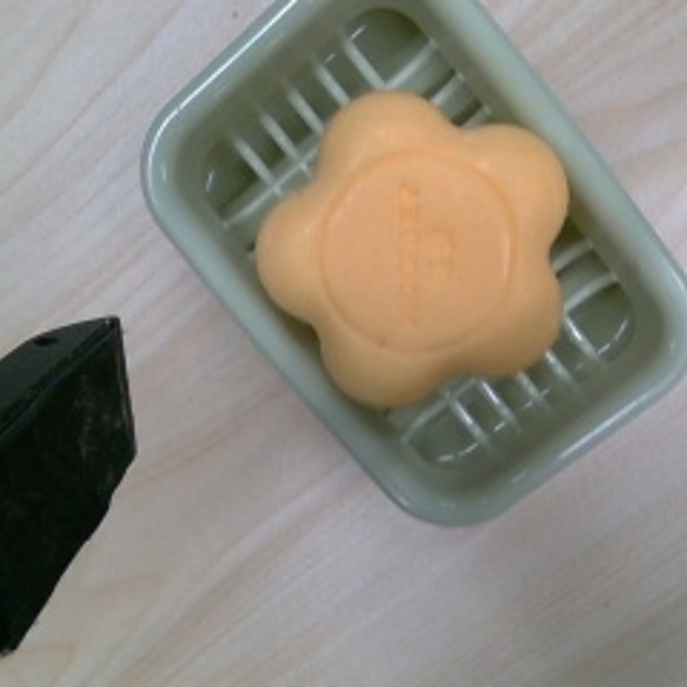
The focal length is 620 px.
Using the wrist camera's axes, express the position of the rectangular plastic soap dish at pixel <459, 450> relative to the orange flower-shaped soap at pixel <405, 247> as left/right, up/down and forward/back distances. Right: 0.016 meters, down: 0.046 meters and forward: 0.041 meters.
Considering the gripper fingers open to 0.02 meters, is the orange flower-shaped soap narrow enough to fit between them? No.
